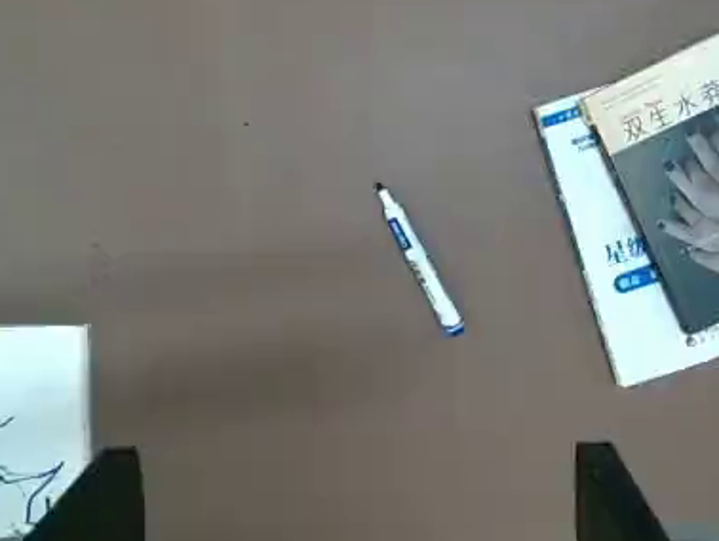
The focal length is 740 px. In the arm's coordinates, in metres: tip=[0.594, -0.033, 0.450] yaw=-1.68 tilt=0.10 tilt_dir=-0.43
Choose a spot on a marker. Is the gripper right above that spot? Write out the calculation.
Marker: pixel (406, 235)
Spot straight below the gripper: (379, 246)
Gap right in the picture ≈ 0.021 m
Gap up in the picture ≈ 0.009 m
Picture right, in the arm's axes = (cos(yaw), sin(yaw)) = (cos(-1.68), sin(-1.68)) = (-0.109, -0.994)
Picture up, in the arm's axes = (-sin(yaw), cos(yaw)) = (0.994, -0.109)
Move = gap right × picture right + gap up × picture up = 0.021 × (-0.109, -0.994) + 0.009 × (0.994, -0.109) = (0.007, -0.022) m
Goal = tip + move = (0.594, -0.033) + (0.007, -0.022) = (0.601, -0.055) m
Distance to move = √(0.007² + (-0.022)²) = 0.023 m
Lined up (within 0.02 m)? 0.023 ≥ 0.02, so no
